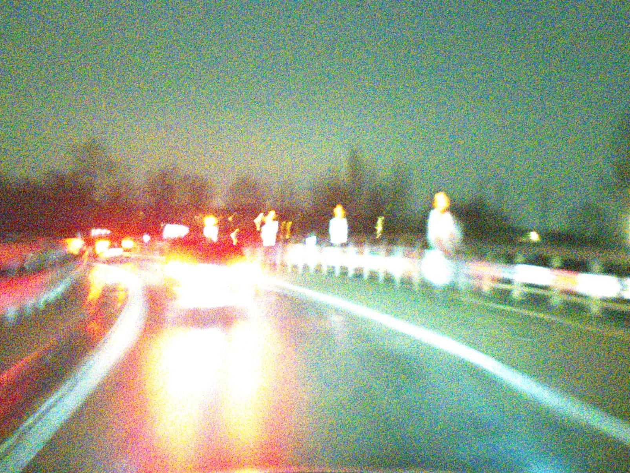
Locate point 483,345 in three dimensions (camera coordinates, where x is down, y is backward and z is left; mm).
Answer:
(1528, -9406, -2493)

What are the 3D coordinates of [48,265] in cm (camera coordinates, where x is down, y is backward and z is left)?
(54, -1259, 528)

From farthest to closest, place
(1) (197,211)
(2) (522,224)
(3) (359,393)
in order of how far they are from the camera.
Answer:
(1) (197,211) → (2) (522,224) → (3) (359,393)

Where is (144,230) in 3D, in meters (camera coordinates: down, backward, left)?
(-0.40, -46.10, 12.35)

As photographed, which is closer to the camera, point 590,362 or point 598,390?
point 598,390

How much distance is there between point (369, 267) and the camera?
21.8 metres

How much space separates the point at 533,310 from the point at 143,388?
932 centimetres

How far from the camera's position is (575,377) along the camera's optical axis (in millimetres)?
7351

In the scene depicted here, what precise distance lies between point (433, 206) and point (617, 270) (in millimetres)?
7809

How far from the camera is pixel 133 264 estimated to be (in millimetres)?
31070

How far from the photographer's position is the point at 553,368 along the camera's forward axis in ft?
25.8

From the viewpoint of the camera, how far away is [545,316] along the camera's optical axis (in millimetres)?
12064

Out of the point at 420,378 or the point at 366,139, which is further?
the point at 366,139

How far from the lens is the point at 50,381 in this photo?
729 cm

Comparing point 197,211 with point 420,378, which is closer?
point 420,378

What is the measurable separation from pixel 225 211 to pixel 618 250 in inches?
1233

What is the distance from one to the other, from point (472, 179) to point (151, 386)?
1275cm

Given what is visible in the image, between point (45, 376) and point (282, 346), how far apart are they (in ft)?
11.0

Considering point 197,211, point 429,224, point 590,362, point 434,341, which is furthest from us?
point 197,211

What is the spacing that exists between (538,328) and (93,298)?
35.5 ft

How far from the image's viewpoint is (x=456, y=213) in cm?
1778

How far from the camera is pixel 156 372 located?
7694 mm

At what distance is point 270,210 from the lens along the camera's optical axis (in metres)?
32.7
